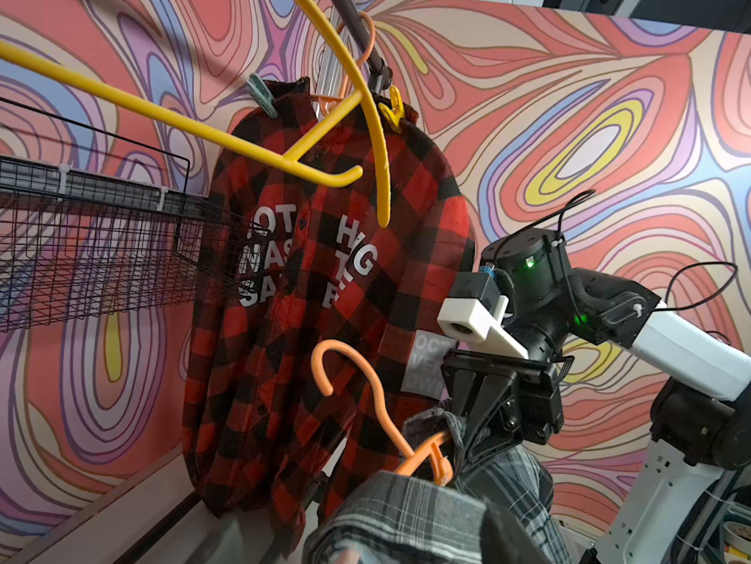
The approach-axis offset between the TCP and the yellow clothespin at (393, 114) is 40 centimetres.
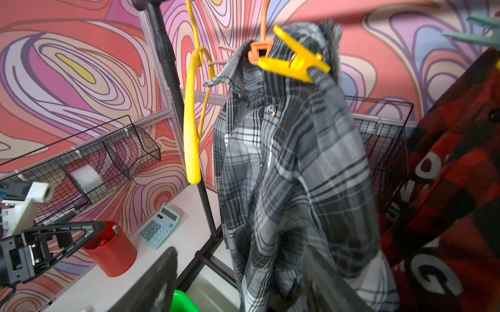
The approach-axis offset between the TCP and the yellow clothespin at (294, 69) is 9 centimetres.
